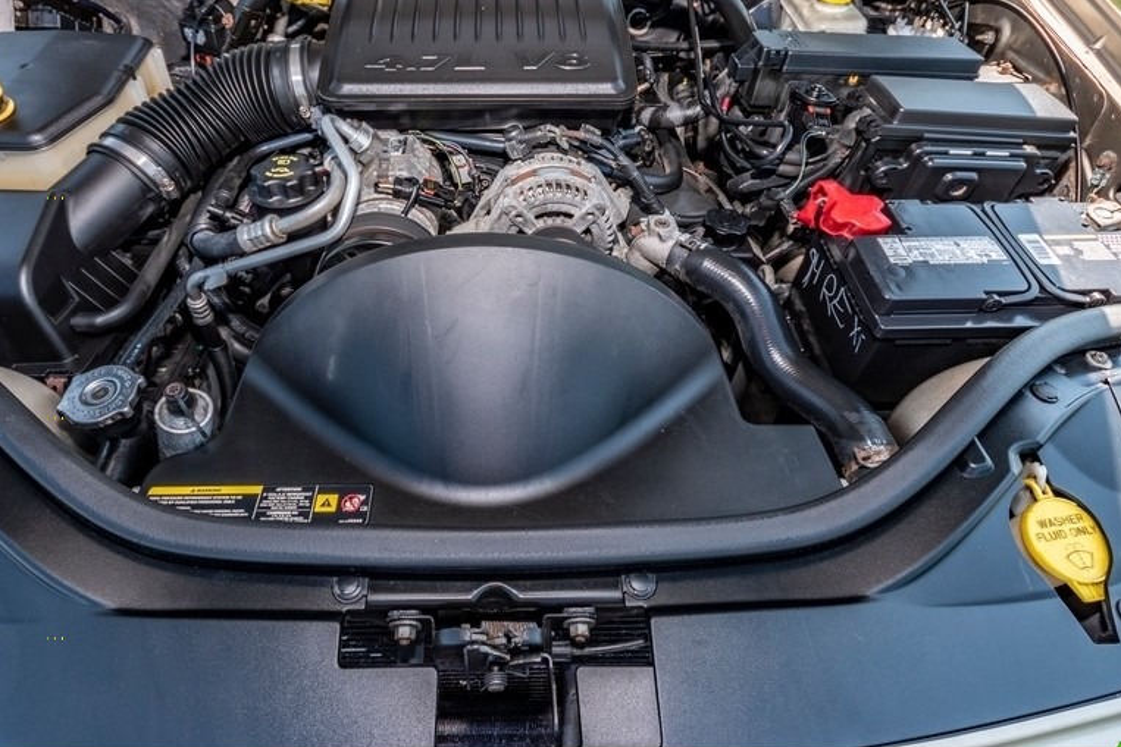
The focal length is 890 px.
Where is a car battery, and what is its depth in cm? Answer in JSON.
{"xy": [970, 285], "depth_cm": 71.5}
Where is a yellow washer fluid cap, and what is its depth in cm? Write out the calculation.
Location: (1065, 543)
Endpoints: (1023, 483), (1105, 600)
Size in pixels = sqrt((1105 - 1023)^2 + (600 - 483)^2) = 143 px
Physical size ≈ 9.0 cm
Distance from the camera = focal length * physical size / size in pixels = 890 * 9.0 / 143 = 56.0 cm
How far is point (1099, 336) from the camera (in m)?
0.654
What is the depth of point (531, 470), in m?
0.647
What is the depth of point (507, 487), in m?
0.641
